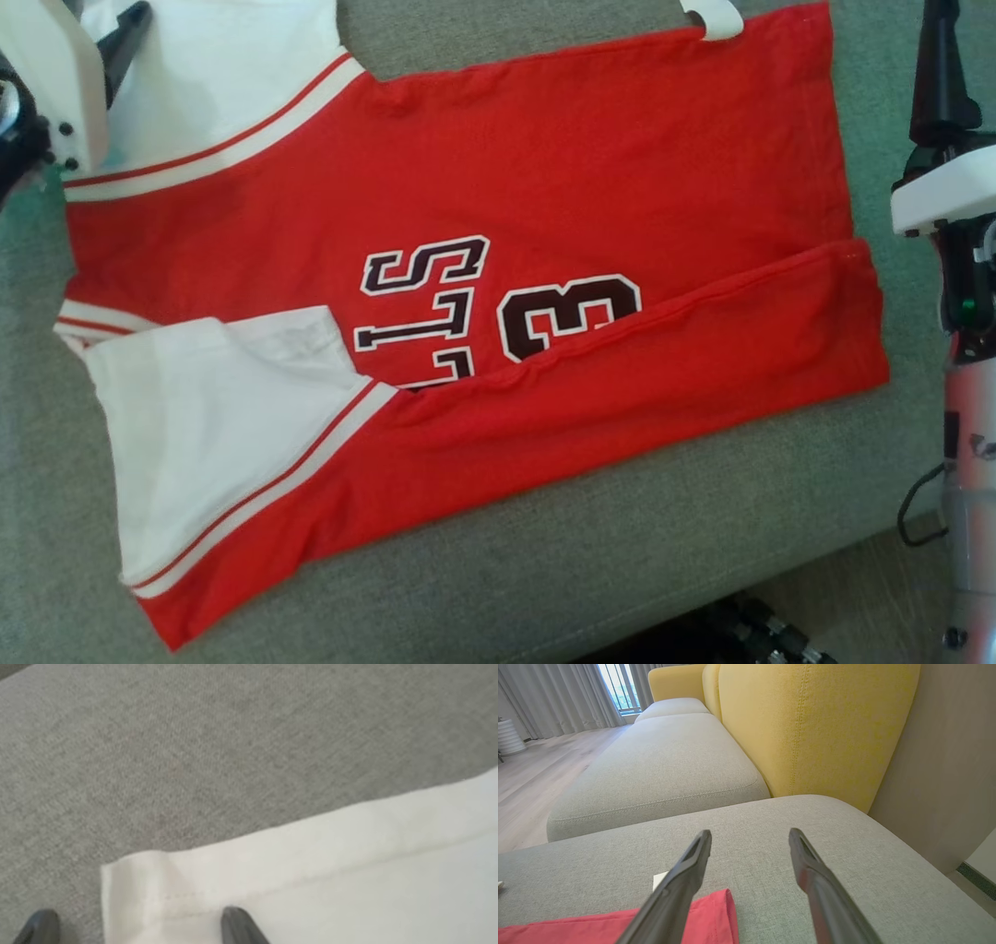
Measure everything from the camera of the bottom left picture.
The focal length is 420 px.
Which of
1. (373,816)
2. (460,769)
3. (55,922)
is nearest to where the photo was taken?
(55,922)

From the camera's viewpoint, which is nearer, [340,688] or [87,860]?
[87,860]

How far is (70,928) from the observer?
0.096m

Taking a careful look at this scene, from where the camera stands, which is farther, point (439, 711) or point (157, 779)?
point (439, 711)

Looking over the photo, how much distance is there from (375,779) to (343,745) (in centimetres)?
1.5

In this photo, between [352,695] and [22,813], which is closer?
[22,813]

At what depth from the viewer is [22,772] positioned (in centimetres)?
11.9

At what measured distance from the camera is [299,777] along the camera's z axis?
138 mm

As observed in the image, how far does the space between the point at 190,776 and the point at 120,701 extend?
1.50 inches

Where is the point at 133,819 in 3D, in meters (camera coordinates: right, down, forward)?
(-0.033, 0.004, 0.119)

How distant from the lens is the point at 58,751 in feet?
0.415

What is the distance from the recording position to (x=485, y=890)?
0.124 meters

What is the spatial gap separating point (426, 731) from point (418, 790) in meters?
0.028

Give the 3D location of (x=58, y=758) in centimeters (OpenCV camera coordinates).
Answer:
(-5.8, -1.5, 12.5)

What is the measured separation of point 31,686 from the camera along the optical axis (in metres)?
0.140

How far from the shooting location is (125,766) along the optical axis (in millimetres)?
128

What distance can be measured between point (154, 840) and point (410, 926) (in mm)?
71

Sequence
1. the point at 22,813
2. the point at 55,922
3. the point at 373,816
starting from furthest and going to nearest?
the point at 373,816 > the point at 22,813 > the point at 55,922

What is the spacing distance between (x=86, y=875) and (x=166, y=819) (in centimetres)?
2.9

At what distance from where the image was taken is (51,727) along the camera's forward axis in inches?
5.16

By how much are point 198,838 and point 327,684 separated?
0.077m

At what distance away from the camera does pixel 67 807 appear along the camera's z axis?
0.116 m

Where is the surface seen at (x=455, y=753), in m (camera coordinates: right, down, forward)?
(0.065, -0.015, 0.160)
